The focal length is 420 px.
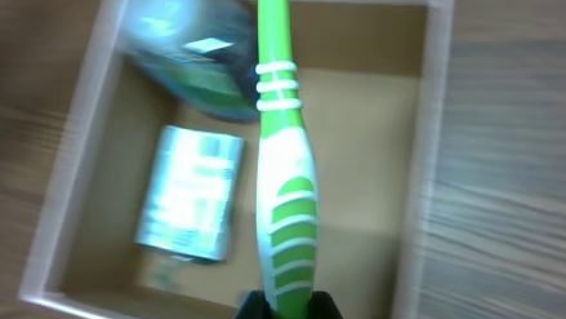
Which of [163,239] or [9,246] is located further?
[9,246]

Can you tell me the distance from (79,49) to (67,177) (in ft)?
0.653

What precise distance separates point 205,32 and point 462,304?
8.74 inches

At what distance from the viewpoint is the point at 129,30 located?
0.213m

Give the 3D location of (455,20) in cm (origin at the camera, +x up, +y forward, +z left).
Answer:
(10.2, 30.4, -12.6)

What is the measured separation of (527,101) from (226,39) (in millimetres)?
203

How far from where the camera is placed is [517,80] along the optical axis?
28.3 cm

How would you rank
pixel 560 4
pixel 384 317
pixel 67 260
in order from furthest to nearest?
pixel 560 4
pixel 384 317
pixel 67 260

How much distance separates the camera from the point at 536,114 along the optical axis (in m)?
0.275

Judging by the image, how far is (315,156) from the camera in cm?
30.2

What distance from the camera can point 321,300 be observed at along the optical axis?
0.282 feet

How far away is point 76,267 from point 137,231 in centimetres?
6.0

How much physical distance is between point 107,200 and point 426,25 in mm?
213

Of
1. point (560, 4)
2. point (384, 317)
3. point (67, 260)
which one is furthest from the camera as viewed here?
point (560, 4)

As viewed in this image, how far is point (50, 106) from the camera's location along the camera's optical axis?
370 mm

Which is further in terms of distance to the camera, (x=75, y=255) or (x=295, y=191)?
(x=75, y=255)

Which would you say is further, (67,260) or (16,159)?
(16,159)

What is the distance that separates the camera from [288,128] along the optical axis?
0.084 m

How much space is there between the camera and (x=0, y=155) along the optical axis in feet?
1.212

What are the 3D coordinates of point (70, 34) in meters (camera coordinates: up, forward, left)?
(0.115, 0.385, 0.196)

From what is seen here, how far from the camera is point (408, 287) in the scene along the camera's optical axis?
0.577 ft

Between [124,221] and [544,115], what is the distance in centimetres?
28.7

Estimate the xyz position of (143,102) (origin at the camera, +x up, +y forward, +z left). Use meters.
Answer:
(0.038, 0.281, 0.093)
